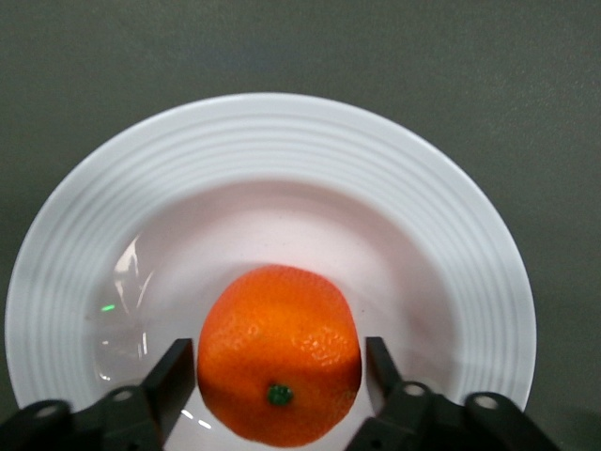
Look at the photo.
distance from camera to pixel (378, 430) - 3.4 in
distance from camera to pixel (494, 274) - 5.9 in
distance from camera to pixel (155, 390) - 4.6 in
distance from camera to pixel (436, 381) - 6.6 in
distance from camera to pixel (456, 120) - 6.6 in
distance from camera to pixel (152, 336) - 6.8 in
